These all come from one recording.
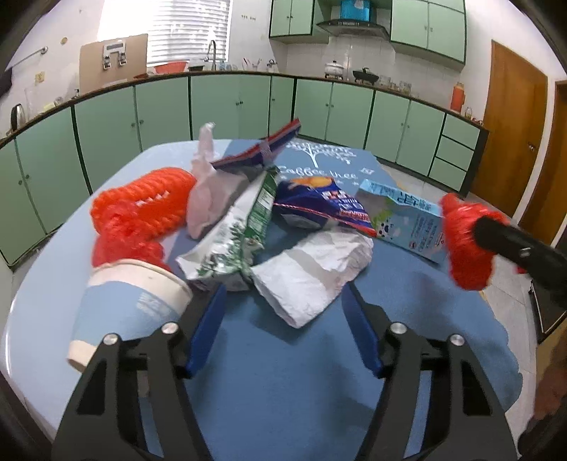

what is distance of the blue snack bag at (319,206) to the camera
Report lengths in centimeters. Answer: 18.1cm
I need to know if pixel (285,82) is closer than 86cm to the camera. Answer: nope
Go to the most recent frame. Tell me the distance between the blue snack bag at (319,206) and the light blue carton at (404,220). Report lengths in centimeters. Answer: 9.6cm
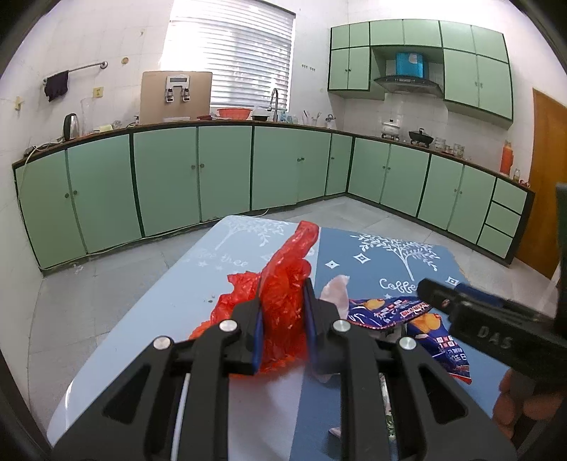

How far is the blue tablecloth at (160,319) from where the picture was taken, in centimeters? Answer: 21.9cm
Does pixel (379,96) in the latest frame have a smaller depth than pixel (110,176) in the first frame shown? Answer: nope
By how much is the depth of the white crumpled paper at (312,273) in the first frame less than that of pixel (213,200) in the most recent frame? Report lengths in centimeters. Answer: 136.4cm
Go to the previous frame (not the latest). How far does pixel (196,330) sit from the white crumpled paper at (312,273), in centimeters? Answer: 9.9cm
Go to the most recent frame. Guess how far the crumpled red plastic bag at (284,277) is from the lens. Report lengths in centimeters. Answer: 10.6cm
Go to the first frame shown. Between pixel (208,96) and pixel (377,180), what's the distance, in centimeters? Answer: 164.9cm
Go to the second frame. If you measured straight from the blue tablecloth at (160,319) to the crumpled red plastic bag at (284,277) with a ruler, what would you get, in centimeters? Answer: 20.7cm
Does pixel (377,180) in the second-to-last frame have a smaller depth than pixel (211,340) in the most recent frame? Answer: nope
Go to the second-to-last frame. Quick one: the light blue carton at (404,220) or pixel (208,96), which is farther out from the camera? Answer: pixel (208,96)
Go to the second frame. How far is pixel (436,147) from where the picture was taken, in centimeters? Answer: 173.6cm
